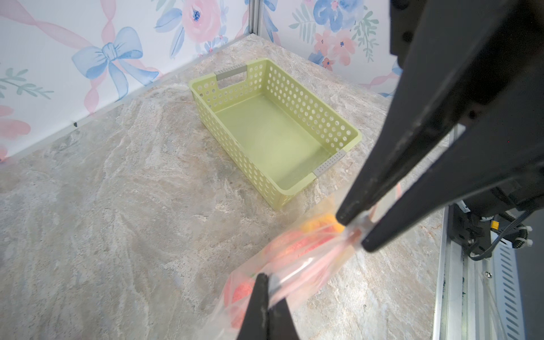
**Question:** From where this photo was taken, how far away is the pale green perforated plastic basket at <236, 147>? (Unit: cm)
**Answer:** 33.6 centimetres

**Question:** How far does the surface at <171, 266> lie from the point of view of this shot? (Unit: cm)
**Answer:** 28.0 centimetres

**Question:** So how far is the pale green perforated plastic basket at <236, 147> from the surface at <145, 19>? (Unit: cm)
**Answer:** 37.5 centimetres

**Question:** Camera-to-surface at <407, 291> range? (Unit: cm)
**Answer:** 30.5 centimetres

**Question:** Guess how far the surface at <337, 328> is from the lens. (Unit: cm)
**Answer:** 26.8 centimetres

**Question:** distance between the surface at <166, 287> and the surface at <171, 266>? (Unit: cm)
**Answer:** 2.5 centimetres

